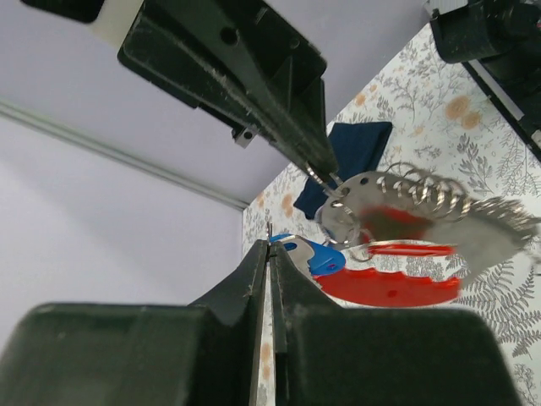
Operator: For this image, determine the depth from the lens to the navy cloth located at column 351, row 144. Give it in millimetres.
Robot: 667
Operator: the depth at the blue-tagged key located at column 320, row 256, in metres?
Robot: 0.164
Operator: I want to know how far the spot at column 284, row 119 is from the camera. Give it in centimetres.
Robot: 15.0
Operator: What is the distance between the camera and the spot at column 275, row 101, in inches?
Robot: 6.0
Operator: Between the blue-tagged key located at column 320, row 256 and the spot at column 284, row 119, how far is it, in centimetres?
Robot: 6.8
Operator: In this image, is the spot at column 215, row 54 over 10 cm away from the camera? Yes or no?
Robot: Yes.
